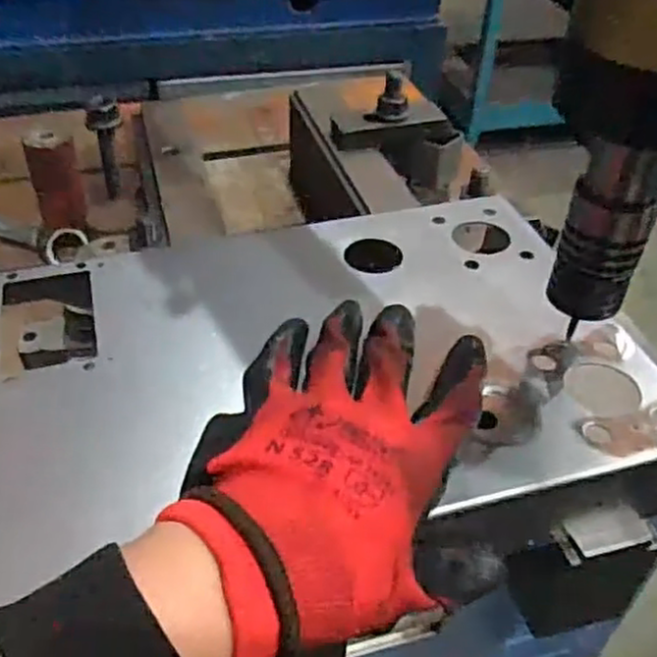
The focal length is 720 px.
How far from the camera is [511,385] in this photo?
1.079ft

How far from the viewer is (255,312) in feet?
1.19

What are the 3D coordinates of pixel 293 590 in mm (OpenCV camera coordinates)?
(-11, 79, 217)

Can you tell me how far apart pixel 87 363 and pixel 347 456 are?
144mm

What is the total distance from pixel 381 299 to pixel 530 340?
7.6 centimetres

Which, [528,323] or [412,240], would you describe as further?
[412,240]

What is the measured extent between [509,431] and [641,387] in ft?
0.23

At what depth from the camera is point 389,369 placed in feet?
0.97

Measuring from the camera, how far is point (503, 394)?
32.6cm

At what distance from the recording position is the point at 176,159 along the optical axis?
57.0 cm

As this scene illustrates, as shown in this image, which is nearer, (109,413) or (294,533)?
(294,533)

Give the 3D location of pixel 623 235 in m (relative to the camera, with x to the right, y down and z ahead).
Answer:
(0.121, -0.038, 0.301)

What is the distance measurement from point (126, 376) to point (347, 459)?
12.4 centimetres

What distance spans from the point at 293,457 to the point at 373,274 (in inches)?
6.21

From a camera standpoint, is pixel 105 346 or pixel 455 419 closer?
pixel 455 419

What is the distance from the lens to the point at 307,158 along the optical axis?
691mm

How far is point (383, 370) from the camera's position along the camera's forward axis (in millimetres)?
294

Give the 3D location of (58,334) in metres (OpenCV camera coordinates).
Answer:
(-0.170, 0.004, 0.444)

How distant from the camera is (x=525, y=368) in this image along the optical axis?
0.34 metres

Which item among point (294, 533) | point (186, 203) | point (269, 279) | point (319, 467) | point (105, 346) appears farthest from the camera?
point (186, 203)

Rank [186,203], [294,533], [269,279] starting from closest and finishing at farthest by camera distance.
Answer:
[294,533] → [269,279] → [186,203]

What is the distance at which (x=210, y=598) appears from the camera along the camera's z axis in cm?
21.0

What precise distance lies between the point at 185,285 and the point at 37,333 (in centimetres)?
12.5
